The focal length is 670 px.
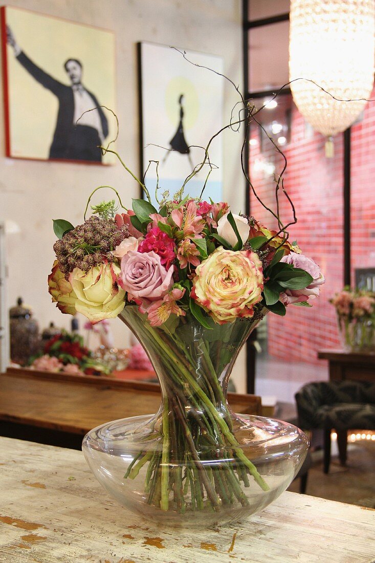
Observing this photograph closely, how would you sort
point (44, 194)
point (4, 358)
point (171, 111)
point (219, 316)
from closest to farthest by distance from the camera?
point (219, 316) < point (4, 358) < point (44, 194) < point (171, 111)

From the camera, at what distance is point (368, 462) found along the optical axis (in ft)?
14.2

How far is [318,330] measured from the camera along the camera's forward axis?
224 inches

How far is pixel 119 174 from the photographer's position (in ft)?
15.4

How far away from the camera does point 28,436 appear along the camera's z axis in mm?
1831

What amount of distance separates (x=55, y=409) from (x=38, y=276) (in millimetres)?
2419

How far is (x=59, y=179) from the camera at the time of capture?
4.27 metres

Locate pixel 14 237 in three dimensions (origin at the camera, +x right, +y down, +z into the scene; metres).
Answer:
(-1.04, -0.26, 3.99)

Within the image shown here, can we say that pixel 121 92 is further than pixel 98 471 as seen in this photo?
Yes

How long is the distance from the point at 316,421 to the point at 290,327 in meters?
2.19

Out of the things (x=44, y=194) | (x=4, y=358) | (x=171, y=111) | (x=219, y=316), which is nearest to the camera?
(x=219, y=316)

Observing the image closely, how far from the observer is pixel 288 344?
582cm

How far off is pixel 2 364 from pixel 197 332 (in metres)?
2.59

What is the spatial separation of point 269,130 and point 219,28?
940 millimetres

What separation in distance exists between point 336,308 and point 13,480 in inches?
136

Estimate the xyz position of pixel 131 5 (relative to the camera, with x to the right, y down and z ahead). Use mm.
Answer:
(-400, -1979, 4785)

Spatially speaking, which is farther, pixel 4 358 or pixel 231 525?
pixel 4 358

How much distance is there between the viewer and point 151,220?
2.95 feet

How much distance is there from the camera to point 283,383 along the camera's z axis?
5.78 metres

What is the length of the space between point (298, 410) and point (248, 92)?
10.5 ft

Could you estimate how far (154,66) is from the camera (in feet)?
16.2

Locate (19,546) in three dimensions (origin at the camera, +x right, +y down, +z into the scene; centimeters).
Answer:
(-22, 34, 85)
